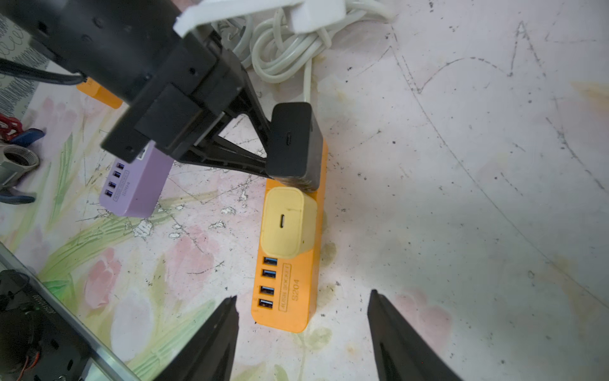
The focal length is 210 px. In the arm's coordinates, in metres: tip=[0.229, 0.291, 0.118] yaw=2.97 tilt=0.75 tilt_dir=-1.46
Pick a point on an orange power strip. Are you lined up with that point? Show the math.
Orange power strip: at (284, 299)
Going straight down, the gripper lands at: (330, 276)
Error right in the image: about -0.032 m
Error up in the image: about -0.013 m
Image right, in the arm's axes = (cos(yaw), sin(yaw)) = (cos(2.97), sin(2.97)) = (-0.985, 0.171)
Image up, in the arm's axes = (-sin(yaw), cos(yaw)) = (-0.171, -0.985)
Move = error right * image right + error up * image up = -0.032 * (-0.985, 0.171) + (-0.013) * (-0.171, -0.985) = (0.034, 0.007) m
Goal = tip + move = (0.229, 0.291) + (0.034, 0.007) = (0.263, 0.298) m
Length of the move = sqrt(0.034^2 + 0.007^2) = 0.035 m
Lined up (within 0.02 m)? 0.035 >= 0.02, so no
